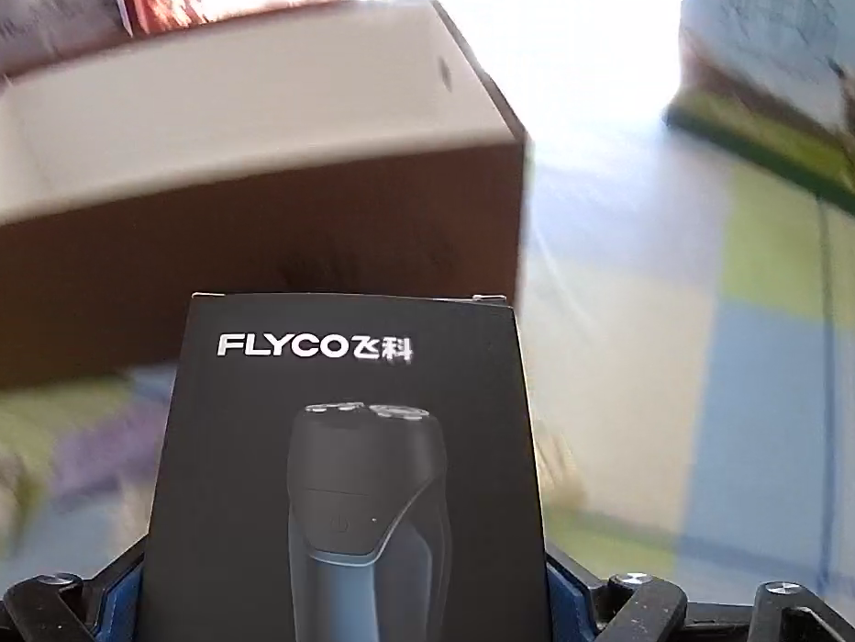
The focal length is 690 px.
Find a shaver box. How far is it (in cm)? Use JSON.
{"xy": [345, 515], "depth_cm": 11.4}
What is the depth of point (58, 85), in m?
0.47
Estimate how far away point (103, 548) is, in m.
0.30
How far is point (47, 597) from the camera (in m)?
0.09
